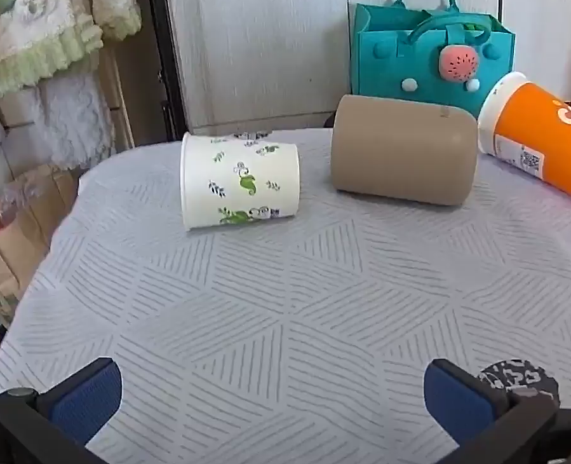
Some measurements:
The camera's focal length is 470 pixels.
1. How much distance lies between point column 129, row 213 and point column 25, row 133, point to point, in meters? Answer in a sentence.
Between point column 129, row 213 and point column 25, row 133, the distance is 0.95 meters.
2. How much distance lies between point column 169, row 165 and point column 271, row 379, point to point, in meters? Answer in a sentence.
Between point column 169, row 165 and point column 271, row 379, the distance is 0.26 meters.
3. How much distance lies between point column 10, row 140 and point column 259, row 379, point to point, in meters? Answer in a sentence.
Between point column 10, row 140 and point column 259, row 379, the distance is 1.17 meters.
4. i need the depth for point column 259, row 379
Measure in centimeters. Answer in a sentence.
Seen from the camera, point column 259, row 379 lies at a depth of 24 centimeters.
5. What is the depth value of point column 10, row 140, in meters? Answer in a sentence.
The camera sees point column 10, row 140 at a depth of 1.10 meters.
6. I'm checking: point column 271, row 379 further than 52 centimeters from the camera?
no
